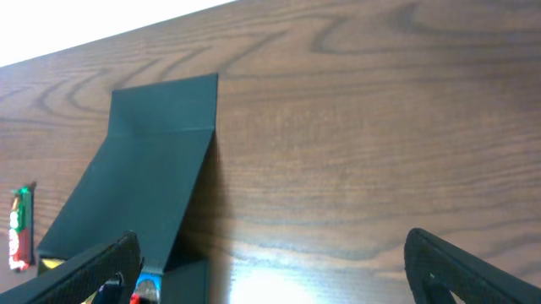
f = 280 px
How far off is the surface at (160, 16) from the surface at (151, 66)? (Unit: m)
0.083 m
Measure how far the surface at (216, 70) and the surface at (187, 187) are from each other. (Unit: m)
0.167 m
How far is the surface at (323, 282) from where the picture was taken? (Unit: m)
0.289 m
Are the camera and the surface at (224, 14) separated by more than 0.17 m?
yes
